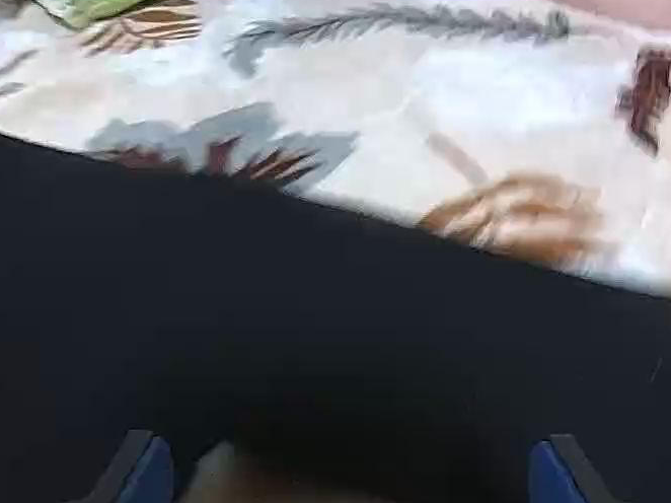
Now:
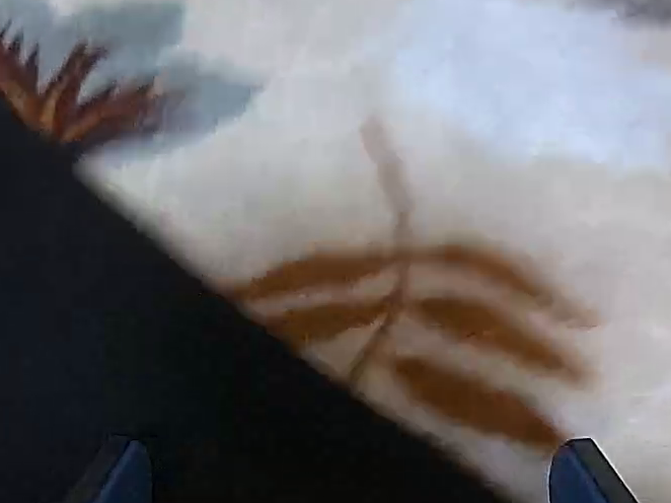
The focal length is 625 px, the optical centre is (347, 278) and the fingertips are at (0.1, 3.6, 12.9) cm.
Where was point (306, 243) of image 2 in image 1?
[436, 202]
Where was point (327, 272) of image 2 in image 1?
[453, 210]
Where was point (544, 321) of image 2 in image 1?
[570, 201]
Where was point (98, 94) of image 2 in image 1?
[248, 165]
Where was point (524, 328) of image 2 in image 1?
[561, 206]
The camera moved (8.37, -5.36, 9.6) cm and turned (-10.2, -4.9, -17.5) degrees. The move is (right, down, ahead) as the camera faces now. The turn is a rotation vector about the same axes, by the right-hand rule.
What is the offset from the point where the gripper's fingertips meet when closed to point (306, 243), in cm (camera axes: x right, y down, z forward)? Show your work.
Match in image 1: (436, 202)
Lens distortion: small
With the camera's turn undone = (436, 202) rotated by (10.2, 4.9, 17.5) degrees = (532, 126)
Disparity in x = 532 - 306 = 226 px
Pixels from centre = 532 - 347 = 185 px
Depth = (focal length * move right - pixels from centre * move ahead) / disparity = (625 * 8.37 - 185 * 9.6) / 226 = (5231.25 - 1776) / 226 = 3455.25 / 226 = 15.3 cm
Right of the camera = (x - centre x) * depth / focal length = (306 - 347) * 15.3 / 625 = -1.0 cm
Down from the camera = (y - centre y) * depth / focal length = (243 - 278) * 15.3 / 625 = -0.9 cm
From the fingertips = (right, down, depth) - fingertips = (-1.0, -0.9, 15.3) - (0.1, 3.6, 12.9) = (-1.1, -4.5, 2.4) cm
Between the fingers? no
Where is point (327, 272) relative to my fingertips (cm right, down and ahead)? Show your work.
Match in image 1: (453, 210)
Lens distortion: small
With the camera's turn undone = (453, 210) rotated by (10.2, 4.9, 17.5) degrees = (546, 139)
Disparity in x = 546 - 327 = 219 px
Pixels from centre = 546 - 347 = 199 px
Depth = (focal length * move right - pixels from centre * move ahead) / disparity = (625 * 8.37 - 199 * 9.6) / 219 = (5231.25 - 1910.4) / 219 = 3320.85 / 219 = 15.2 cm
Right of the camera = (x - centre x) * depth / focal length = (327 - 347) * 15.2 / 625 = -0.5 cm
Down from the camera = (y - centre y) * depth / focal length = (272 - 278) * 15.2 / 625 = -0.1 cm
From the fingertips = (right, down, depth) - fingertips = (-0.5, -0.1, 15.2) - (0.1, 3.6, 12.9) = (-0.6, -3.7, 2.3) cm
Between the fingers? no
